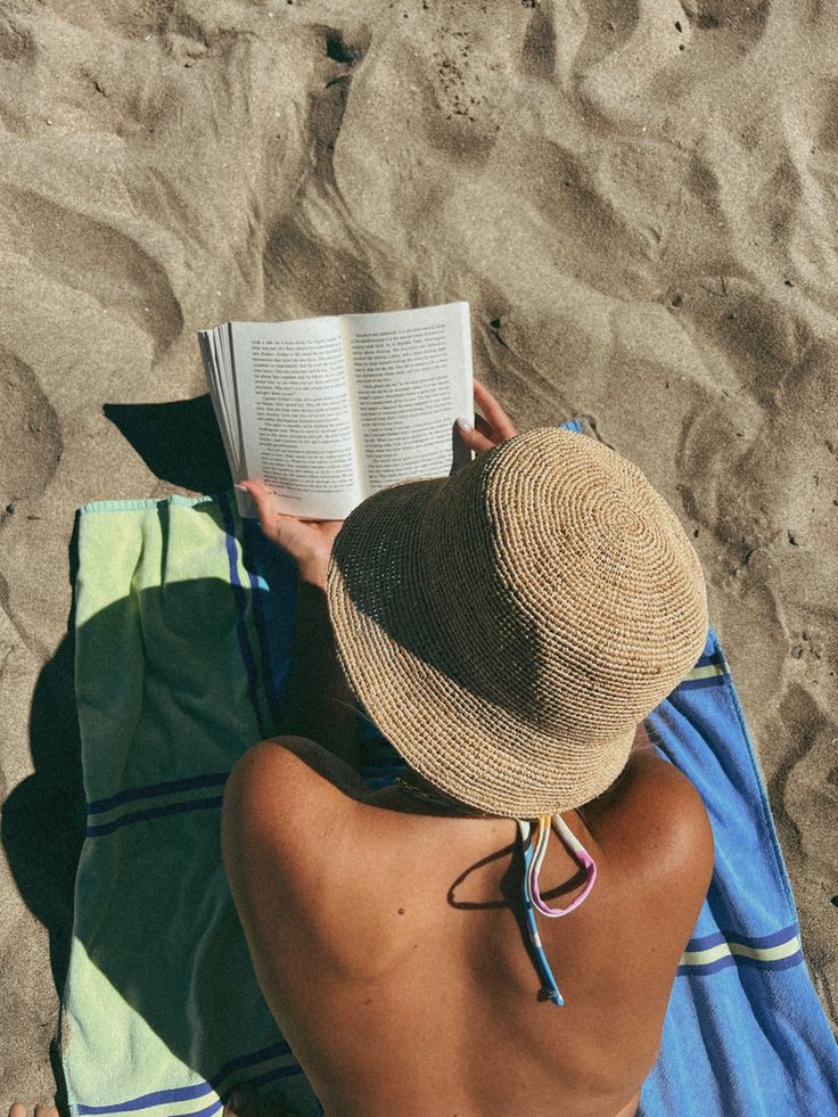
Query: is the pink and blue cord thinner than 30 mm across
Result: No
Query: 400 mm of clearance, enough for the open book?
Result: Yes
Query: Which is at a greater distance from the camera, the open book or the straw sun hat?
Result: open book
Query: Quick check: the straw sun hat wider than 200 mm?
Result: Yes
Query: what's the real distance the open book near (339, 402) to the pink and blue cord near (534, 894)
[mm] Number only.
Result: 544
